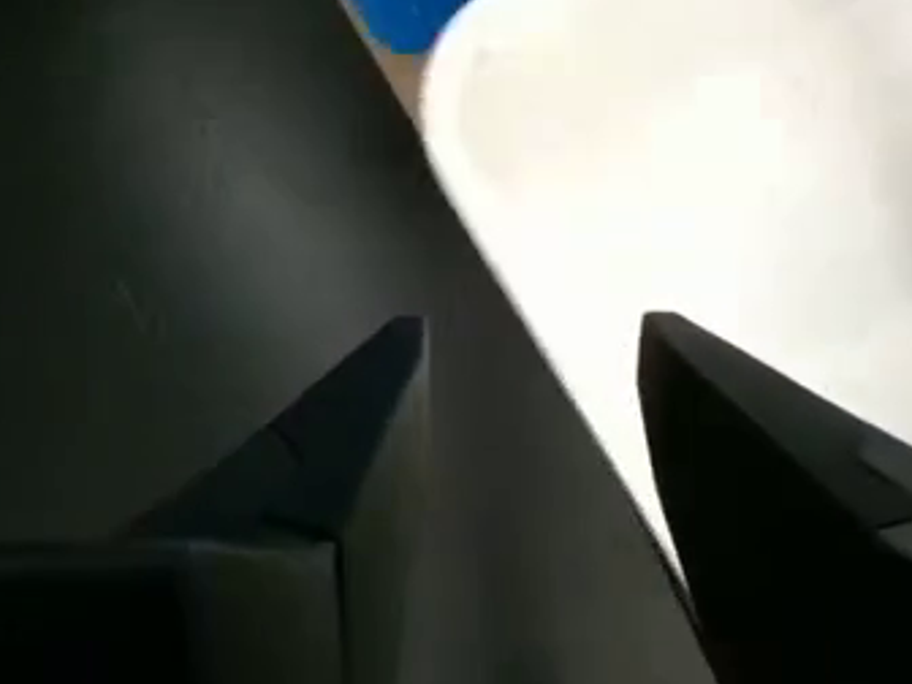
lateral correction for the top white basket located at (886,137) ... right
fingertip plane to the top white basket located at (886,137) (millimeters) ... 133
